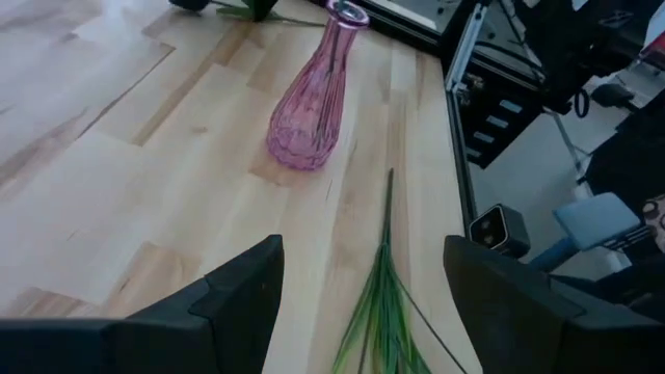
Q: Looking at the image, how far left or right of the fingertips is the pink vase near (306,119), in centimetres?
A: 3.7 centimetres left.
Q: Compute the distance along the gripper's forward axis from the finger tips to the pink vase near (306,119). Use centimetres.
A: 20.3 centimetres.
